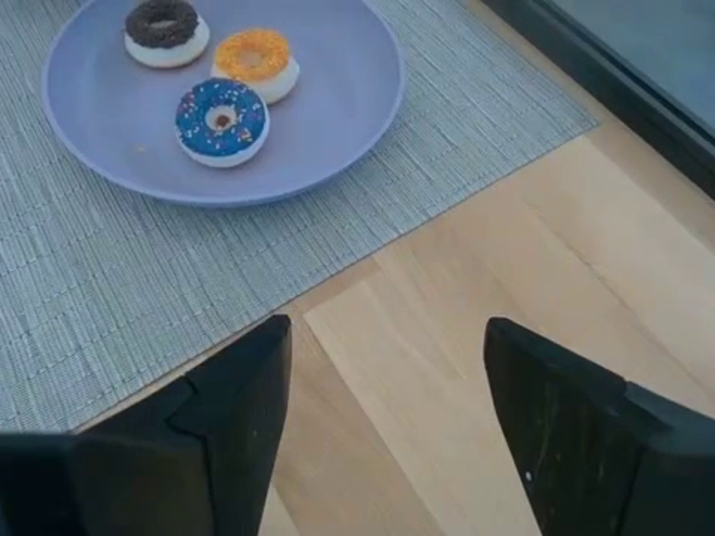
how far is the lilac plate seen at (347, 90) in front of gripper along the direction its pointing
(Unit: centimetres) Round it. 22 cm.
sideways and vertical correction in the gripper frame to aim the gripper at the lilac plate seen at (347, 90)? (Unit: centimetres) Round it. 1 cm left and 5 cm up.
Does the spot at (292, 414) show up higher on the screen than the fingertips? No.
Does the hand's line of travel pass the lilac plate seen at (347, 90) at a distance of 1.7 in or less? No.
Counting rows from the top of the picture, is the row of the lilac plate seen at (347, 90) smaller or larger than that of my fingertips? Smaller.
